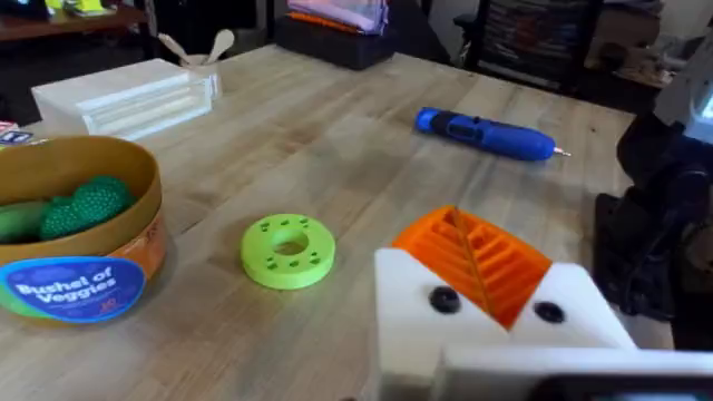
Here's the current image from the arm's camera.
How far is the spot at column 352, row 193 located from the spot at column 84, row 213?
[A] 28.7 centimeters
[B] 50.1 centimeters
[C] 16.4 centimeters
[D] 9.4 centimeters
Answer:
[A] 28.7 centimeters
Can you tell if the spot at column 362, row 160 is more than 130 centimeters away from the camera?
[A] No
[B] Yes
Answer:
[A] No
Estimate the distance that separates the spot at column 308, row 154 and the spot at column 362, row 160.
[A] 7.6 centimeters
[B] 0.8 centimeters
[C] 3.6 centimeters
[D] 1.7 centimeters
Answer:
[A] 7.6 centimeters
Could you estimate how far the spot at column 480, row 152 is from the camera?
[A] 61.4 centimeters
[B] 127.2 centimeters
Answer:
[A] 61.4 centimeters
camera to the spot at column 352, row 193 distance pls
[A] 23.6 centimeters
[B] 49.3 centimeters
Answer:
[B] 49.3 centimeters
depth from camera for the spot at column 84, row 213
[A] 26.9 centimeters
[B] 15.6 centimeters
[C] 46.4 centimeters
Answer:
[A] 26.9 centimeters
